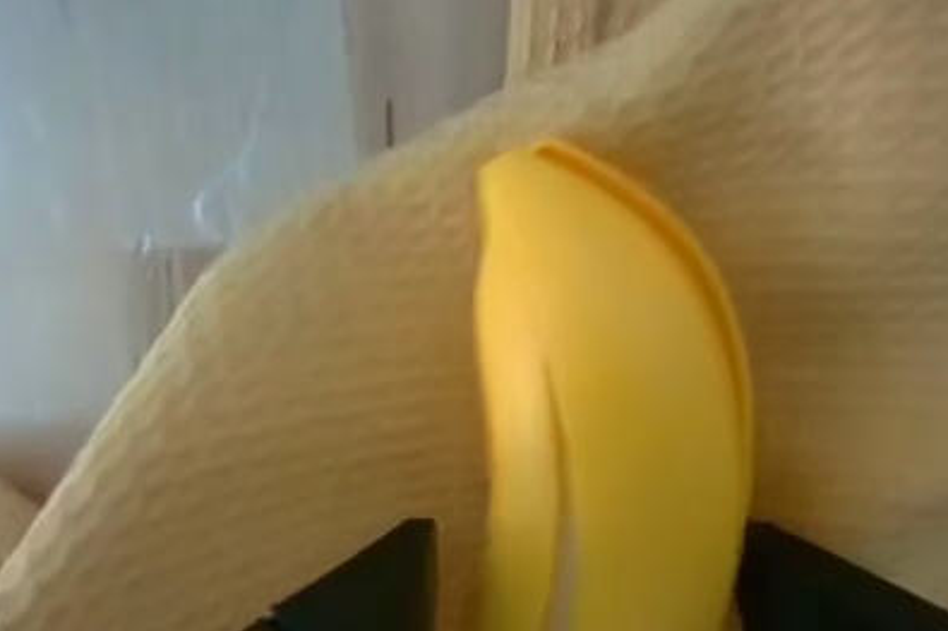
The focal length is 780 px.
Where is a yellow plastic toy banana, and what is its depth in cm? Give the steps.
Position in the image: (610, 459)
Opposite edges: (490, 491), (745, 521)
Apparent span = √((745 - 490)² + (521 - 491)²) = 257 px
Real span ≈ 3.3 cm
Distance = focal length × real span / apparent span = 780 × 3.3 / 257 = 10.0 cm
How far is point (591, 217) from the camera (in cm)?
8.9
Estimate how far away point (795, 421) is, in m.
0.105
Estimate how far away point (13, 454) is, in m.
0.144
